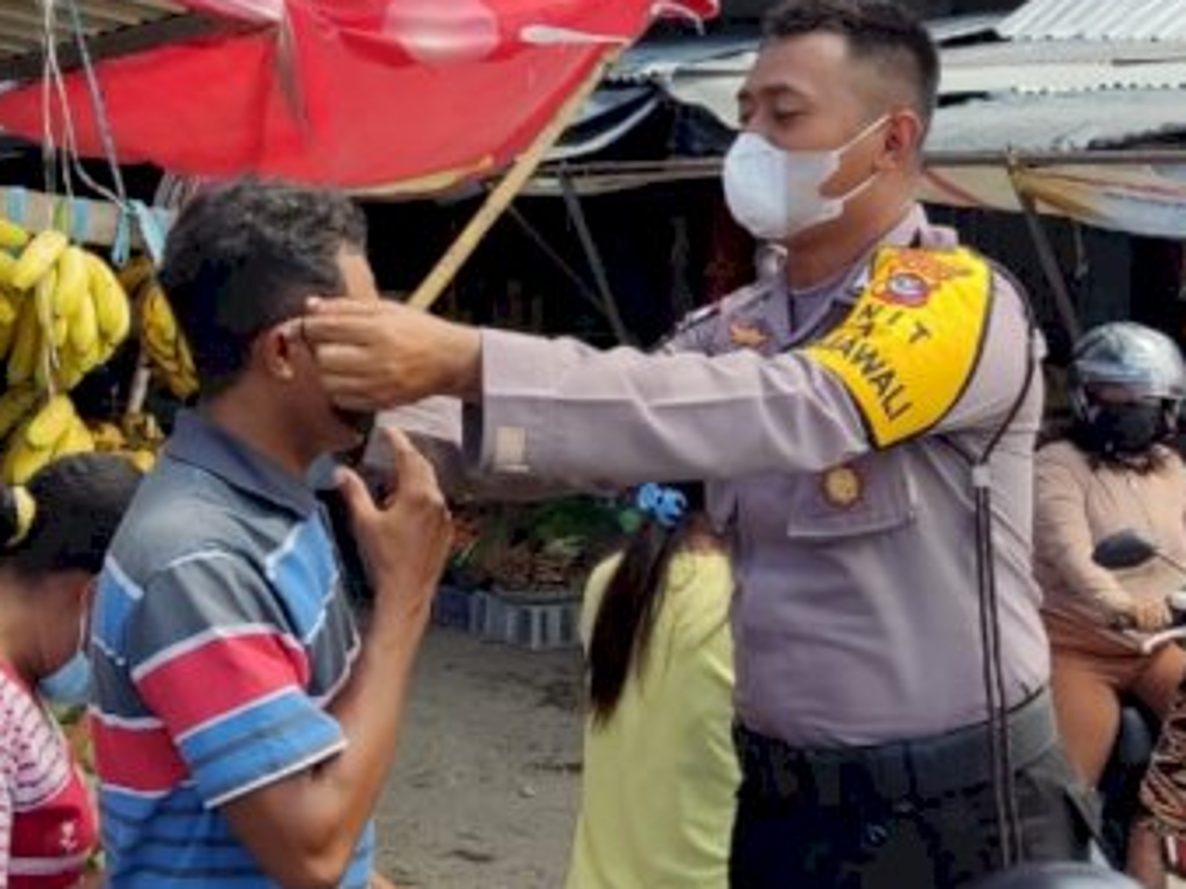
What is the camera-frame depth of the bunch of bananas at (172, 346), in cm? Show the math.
Edge pixels: (145, 284), (192, 396)
True size across the line of sight ≈ 21.3 cm
Apparent size = √((192 − 145)² + (396 − 284)²) = 121 px
Focal length ≈ 2290 px
Depth = focal length × true size ÷ apparent size = 2290 × 21.3 ÷ 121 = 403.1 cm
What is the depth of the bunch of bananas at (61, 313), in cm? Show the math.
Edge pixels: (57, 231), (57, 394)
True size across the line of sight ≈ 25.4 cm
Apparent size = 394 − 231 = 163 px
Depth = focal length × true size ÷ apparent size = 2290 × 25.4 ÷ 163 = 356.8 cm
